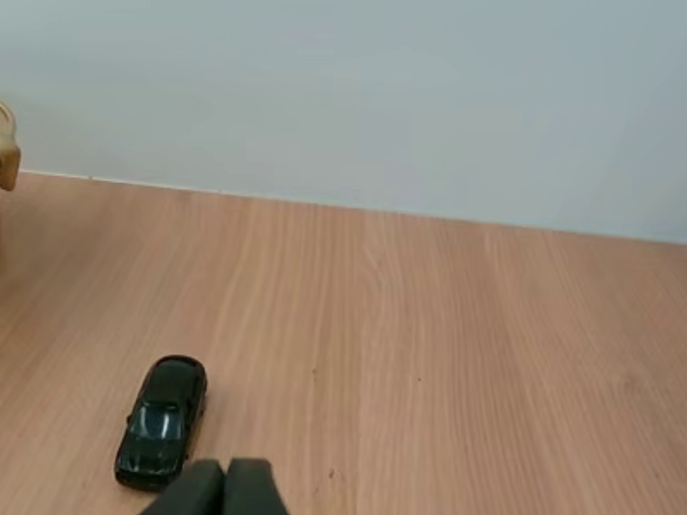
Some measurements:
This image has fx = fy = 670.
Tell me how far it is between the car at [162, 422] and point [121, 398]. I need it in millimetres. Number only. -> 42
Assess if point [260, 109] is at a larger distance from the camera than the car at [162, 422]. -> Yes.
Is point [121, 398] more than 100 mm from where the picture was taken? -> Yes.
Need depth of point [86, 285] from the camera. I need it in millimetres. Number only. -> 372
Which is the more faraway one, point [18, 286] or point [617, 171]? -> point [617, 171]
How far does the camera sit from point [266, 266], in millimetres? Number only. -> 411
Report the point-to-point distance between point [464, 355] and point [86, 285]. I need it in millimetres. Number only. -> 214
